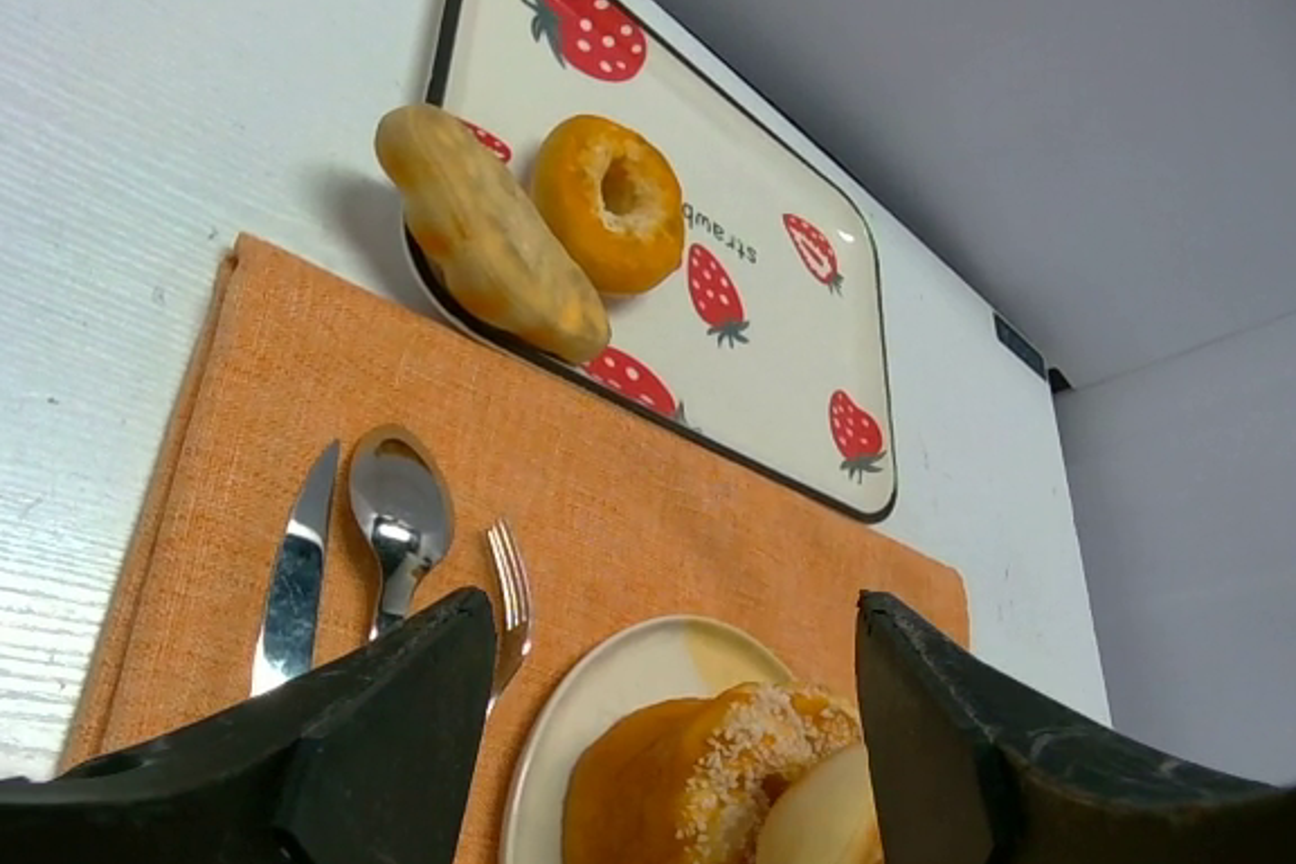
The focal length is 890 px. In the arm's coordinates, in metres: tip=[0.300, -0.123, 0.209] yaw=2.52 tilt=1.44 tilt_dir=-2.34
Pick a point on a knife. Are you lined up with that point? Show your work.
Knife: pixel (293, 601)
Where the gripper would land if lowered vertically: (239, 763)
Error right in the image ≈ 0.005 m
Error up in the image ≈ 0.053 m
Image right, in the arm's axes = (cos(yaw), sin(yaw)) = (cos(2.52), sin(2.52)) = (-0.813, 0.582)
Image up, in the arm's axes = (-sin(yaw), cos(yaw)) = (-0.582, -0.813)
Move = error right × image right + error up × image up = 0.005 × (-0.813, 0.582) + 0.053 × (-0.582, -0.813) = (-0.035, -0.040) m
New position = tip + move = (0.300, -0.123) + (-0.035, -0.040) = (0.265, -0.163) m
Distance to move = √((-0.035)² + (-0.040)²) = 0.053 m
Lined up (within 0.02 m)? 0.053 ≥ 0.02, so no
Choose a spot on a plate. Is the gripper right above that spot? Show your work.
Plate: pixel (658, 660)
Where the gripper would land if lowered vertically: (239, 763)
Error right in the image ≈ 0.163 m
Error up in the image ≈ 0.071 m
Image right, in the arm's axes = (cos(yaw), sin(yaw)) = (cos(2.52), sin(2.52)) = (-0.813, 0.582)
Image up, in the arm's axes = (-sin(yaw), cos(yaw)) = (-0.582, -0.813)
Move = error right × image right + error up × image up = 0.163 × (-0.813, 0.582) + 0.071 × (-0.582, -0.813) = (-0.174, 0.037) m
New position = tip + move = (0.300, -0.123) + (-0.174, 0.037) = (0.126, -0.086) m
Distance to move = √((-0.174)² + 0.037²) = 0.178 m
Lined up (within 0.02 m)? 0.178 ≥ 0.02, so no
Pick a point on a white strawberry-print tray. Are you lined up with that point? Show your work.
White strawberry-print tray: pixel (752, 354)
Where the gripper would land if lowered vertically: (239, 763)
Error right in the image ≈ 0.232 m
Error up in the image ≈ 0.278 m
Image right, in the arm's axes = (cos(yaw), sin(yaw)) = (cos(2.52), sin(2.52)) = (-0.813, 0.582)
Image up, in the arm's axes = (-sin(yaw), cos(yaw)) = (-0.582, -0.813)
Move = error right × image right + error up × image up = 0.232 × (-0.813, 0.582) + 0.278 × (-0.582, -0.813) = (-0.350, -0.091) m
New position = tip + move = (0.300, -0.123) + (-0.350, -0.091) = (-0.050, -0.214) m
Distance to move = √((-0.350)² + (-0.091)²) = 0.362 m
Lined up (within 0.02 m)? 0.362 ≥ 0.02, so no
